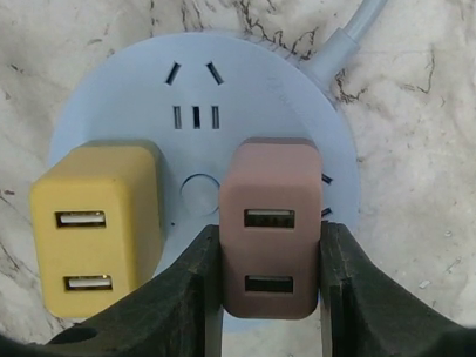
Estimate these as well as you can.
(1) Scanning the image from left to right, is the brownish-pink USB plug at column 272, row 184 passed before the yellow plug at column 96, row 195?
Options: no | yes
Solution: no
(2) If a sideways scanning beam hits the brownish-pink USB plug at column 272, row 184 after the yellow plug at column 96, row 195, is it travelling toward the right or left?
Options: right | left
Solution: right
